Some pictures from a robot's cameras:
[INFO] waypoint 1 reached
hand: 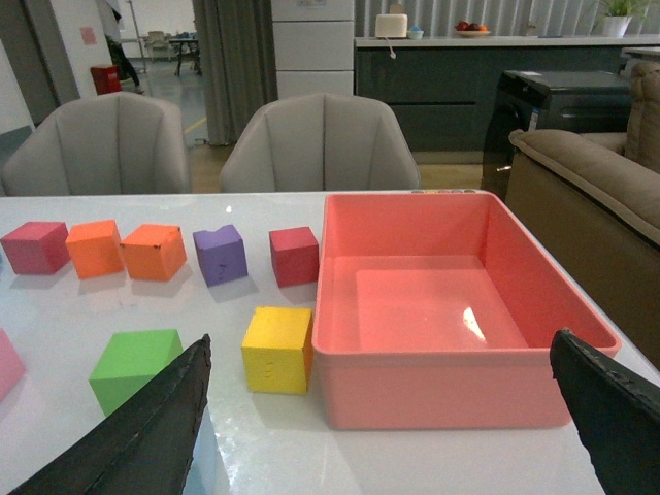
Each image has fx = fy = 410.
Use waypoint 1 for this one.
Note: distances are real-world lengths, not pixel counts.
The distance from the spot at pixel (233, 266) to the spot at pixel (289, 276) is 8.3 cm.
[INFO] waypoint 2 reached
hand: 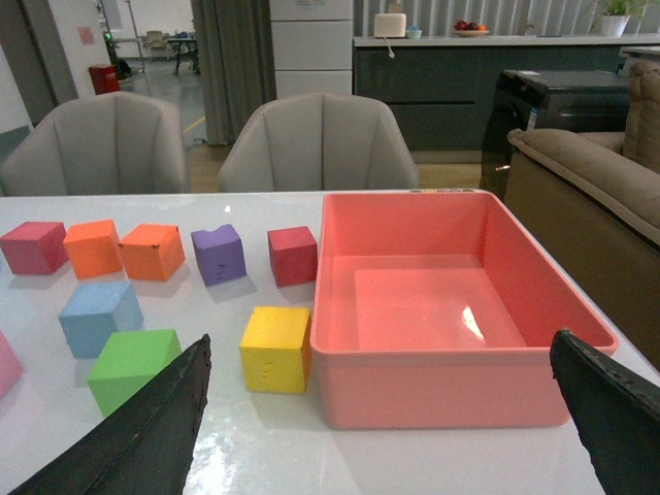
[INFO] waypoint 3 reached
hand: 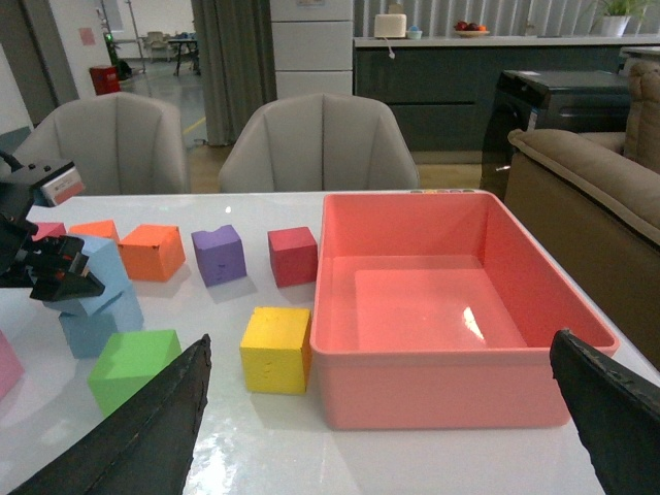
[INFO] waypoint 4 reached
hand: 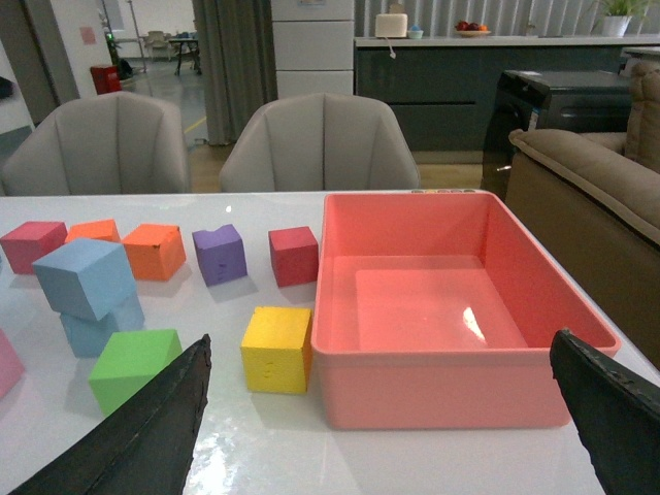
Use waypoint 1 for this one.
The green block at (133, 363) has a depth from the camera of 36.8 cm.
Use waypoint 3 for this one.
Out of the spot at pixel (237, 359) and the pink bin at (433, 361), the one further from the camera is the spot at pixel (237, 359).
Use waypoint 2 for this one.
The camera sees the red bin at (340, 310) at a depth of 53.4 cm.
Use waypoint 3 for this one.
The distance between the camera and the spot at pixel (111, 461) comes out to 6.4 cm.
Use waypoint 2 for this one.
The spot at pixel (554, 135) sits 153.9 cm from the camera.
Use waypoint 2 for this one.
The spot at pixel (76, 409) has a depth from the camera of 40.6 cm.
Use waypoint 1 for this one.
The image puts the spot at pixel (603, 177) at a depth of 121.4 cm.
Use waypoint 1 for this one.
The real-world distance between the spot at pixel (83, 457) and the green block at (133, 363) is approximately 34.0 cm.
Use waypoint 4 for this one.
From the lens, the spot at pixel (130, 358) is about 37.5 cm away.
